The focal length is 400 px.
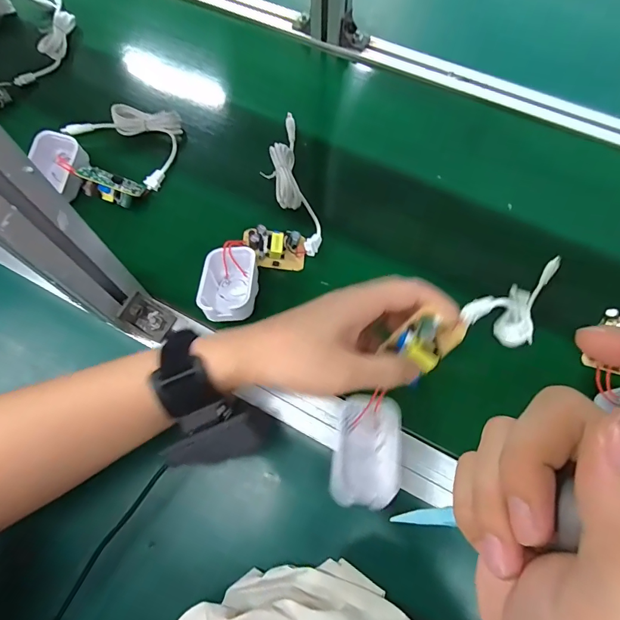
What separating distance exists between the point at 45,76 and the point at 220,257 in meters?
0.384

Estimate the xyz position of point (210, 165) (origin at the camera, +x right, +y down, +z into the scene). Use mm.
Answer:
(-120, -173, 473)

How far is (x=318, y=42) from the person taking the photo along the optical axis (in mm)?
526

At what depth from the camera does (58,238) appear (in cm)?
25.0

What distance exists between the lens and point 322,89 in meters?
0.574

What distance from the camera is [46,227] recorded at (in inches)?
9.34

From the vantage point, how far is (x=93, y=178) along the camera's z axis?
1.292 feet

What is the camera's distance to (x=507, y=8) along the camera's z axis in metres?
0.600

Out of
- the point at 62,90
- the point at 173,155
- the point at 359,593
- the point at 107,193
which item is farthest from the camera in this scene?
the point at 62,90

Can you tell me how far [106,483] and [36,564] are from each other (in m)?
0.075

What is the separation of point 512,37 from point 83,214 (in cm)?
67.5

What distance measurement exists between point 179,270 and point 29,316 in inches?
7.56

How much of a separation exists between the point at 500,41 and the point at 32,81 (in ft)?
2.224

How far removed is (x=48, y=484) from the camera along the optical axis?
252mm

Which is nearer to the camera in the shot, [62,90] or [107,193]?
[107,193]

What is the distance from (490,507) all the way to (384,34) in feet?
2.356

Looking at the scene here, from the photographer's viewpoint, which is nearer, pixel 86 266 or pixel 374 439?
pixel 86 266

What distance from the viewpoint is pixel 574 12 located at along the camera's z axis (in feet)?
1.875

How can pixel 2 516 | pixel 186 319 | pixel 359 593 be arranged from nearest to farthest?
pixel 2 516
pixel 359 593
pixel 186 319

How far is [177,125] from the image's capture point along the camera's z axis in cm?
45.6

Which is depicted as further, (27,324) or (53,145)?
(27,324)

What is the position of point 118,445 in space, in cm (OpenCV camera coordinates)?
(-12.4, 8.7, 25.6)

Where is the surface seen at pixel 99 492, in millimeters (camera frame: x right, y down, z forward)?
(-165, 143, 309)
